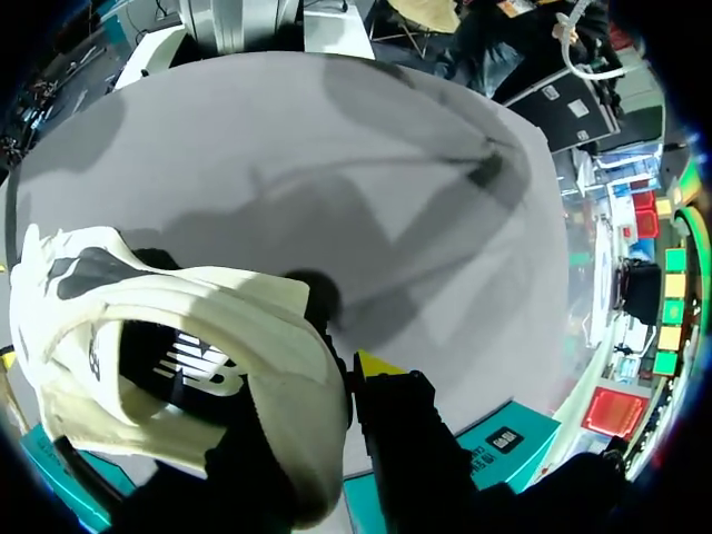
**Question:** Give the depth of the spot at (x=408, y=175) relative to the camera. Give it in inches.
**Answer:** 10.4 inches.

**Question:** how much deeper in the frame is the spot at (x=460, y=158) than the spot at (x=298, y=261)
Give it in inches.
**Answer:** 2.5 inches.

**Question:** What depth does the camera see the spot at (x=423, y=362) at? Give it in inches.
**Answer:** 10.6 inches.

